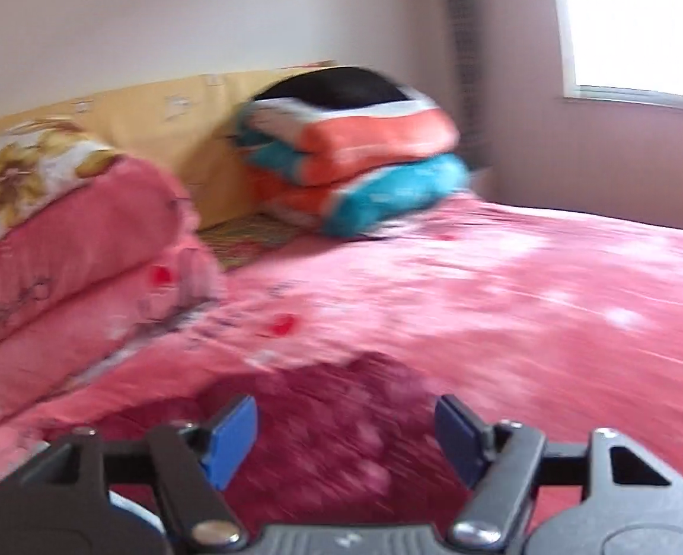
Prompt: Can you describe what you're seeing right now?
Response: My gripper is in front of a bed with a pink cover, with folded bedding stacked along its far side and a bright window at the upper right.

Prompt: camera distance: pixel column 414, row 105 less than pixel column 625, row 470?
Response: no

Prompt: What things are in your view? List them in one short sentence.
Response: I see a bed with a pink cover, a dark red fluffy cloth, folded bedding, a floral pillow, a yellow headboard, a window and my gripper's jaws.

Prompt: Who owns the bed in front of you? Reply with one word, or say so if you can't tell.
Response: Unknown

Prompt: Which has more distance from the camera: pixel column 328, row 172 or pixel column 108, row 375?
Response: pixel column 328, row 172

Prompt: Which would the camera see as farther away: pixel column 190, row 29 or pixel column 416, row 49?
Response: pixel column 416, row 49

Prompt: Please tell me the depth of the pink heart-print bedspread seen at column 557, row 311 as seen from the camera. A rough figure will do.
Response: about 676 mm

